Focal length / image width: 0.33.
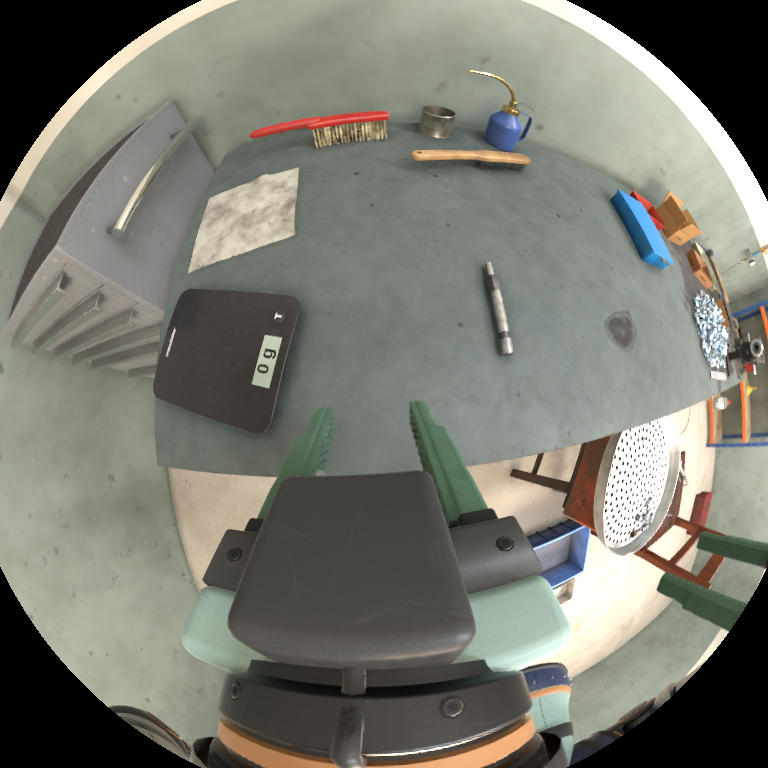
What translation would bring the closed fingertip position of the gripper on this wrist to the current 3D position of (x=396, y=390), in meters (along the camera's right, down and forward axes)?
(0.022, -0.014, 0.121)

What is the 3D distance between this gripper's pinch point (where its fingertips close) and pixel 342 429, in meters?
0.124

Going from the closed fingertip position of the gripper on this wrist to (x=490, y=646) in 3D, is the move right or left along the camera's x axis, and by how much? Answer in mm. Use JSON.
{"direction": "right", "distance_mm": 27}

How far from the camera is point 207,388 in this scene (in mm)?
269

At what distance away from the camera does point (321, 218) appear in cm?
32.2

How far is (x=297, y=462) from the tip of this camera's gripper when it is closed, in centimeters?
7.1

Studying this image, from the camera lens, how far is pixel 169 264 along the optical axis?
366mm

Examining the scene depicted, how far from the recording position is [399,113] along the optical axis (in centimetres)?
36.7

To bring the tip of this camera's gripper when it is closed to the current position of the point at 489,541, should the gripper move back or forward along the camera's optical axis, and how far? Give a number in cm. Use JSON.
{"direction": "back", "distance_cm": 11.7}

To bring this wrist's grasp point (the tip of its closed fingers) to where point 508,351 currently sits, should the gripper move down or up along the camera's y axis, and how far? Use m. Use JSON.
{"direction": "up", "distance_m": 0.060}

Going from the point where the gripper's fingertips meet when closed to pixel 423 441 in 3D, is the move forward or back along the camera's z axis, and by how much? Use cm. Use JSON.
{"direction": "back", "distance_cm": 4.9}

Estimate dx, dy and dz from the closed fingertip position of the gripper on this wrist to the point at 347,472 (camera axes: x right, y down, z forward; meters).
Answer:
(-0.033, 0.079, 0.108)

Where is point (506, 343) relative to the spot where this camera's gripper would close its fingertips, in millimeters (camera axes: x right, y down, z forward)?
(155, -69, 114)

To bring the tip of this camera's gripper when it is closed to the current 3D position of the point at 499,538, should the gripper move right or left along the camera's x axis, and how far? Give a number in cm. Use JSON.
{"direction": "right", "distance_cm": 3.6}

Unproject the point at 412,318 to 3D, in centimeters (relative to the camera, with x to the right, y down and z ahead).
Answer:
(3.4, -7.9, 30.0)

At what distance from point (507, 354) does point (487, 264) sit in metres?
0.126

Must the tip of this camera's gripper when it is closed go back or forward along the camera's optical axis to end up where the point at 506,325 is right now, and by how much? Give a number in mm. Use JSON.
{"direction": "forward", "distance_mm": 117}

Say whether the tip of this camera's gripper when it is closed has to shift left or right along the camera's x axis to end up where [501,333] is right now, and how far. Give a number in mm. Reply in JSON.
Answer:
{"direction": "right", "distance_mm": 152}
